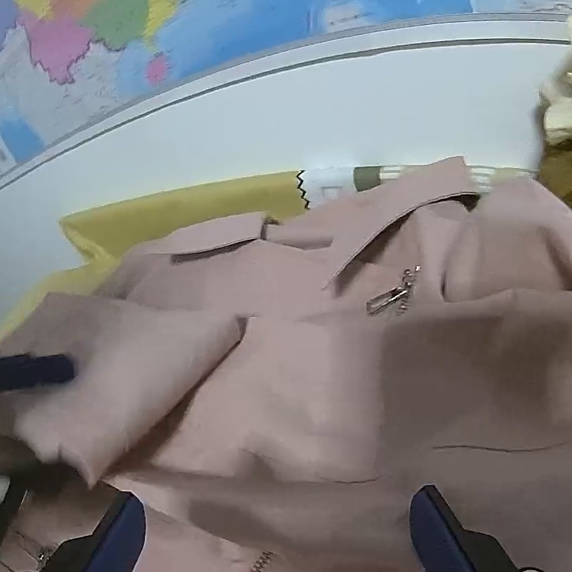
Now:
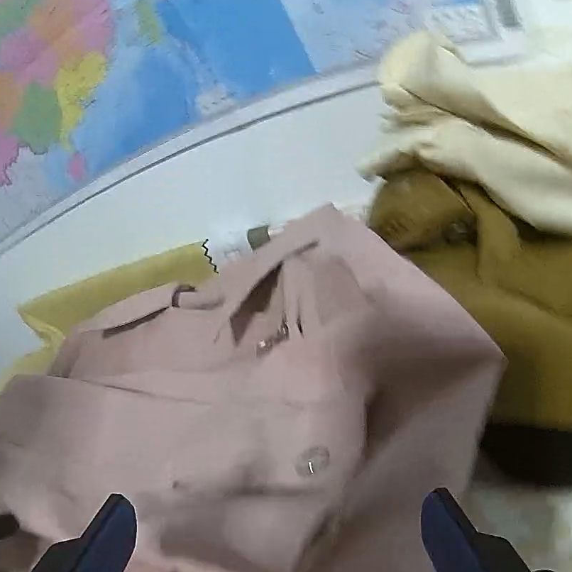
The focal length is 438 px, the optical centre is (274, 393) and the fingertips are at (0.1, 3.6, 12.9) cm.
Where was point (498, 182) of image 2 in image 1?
out of view
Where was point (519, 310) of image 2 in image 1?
out of view
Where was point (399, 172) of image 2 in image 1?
out of view
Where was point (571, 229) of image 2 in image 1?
out of view
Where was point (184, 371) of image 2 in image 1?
[274, 318]
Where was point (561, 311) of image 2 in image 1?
out of view
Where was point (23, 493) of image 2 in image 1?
[55, 435]
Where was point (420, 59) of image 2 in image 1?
out of view
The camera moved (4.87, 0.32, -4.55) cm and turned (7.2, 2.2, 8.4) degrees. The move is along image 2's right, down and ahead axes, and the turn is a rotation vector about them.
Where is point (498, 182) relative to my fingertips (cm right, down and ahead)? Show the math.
Match in image 1: out of view, so can't triangulate
Estimated depth ≈ 15.0 cm
Right of the camera ≈ 9.4 cm
Down from the camera ≈ -8.8 cm
Offset = (right, down, depth) - fingertips = (9.4, -8.8, 15.0) - (0.1, 3.6, 12.9) = (9.3, -12.4, 2.1) cm
Between the fingers? no
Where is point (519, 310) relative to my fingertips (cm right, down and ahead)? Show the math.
Match in image 1: out of view, so can't triangulate
Estimated depth ≈ 14.1 cm
Right of the camera ≈ 9.0 cm
Down from the camera ≈ -3.1 cm
Offset = (right, down, depth) - fingertips = (9.0, -3.1, 14.1) - (0.1, 3.6, 12.9) = (8.9, -6.7, 1.2) cm
Between the fingers? no
